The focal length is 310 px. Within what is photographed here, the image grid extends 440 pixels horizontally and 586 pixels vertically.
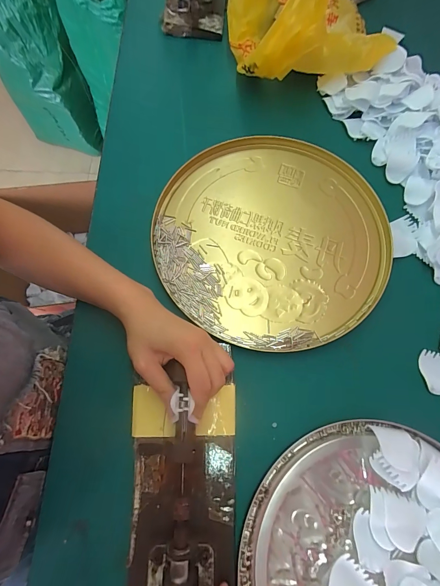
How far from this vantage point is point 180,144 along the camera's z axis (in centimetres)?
55.9

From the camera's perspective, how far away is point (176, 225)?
0.405m

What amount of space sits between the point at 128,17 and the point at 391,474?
773mm

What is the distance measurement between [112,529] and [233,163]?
17.67 inches

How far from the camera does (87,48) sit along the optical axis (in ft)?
2.887

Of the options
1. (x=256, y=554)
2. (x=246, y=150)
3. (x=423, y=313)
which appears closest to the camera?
(x=256, y=554)

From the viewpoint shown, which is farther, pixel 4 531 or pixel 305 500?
pixel 305 500

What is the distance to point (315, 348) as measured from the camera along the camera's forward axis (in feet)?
1.146

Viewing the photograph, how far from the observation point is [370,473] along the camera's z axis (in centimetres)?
31.7

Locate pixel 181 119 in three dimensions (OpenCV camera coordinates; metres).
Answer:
(-0.070, -0.314, 0.561)

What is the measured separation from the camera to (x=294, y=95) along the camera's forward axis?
0.484 m

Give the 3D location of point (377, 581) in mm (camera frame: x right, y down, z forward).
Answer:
(142, 259, 278)

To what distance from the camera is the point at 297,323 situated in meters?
0.369

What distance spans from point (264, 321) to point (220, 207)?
0.542 ft

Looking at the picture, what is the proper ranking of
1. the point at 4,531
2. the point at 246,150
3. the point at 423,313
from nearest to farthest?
1. the point at 4,531
2. the point at 423,313
3. the point at 246,150

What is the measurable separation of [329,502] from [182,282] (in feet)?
0.916

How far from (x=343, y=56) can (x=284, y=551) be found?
0.619 meters

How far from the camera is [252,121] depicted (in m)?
0.533

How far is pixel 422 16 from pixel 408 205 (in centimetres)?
54.4

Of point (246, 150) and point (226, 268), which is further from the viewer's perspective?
point (246, 150)

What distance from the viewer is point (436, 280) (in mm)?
398

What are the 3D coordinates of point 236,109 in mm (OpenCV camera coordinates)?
(28, -317, 533)

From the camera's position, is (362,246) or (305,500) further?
(362,246)
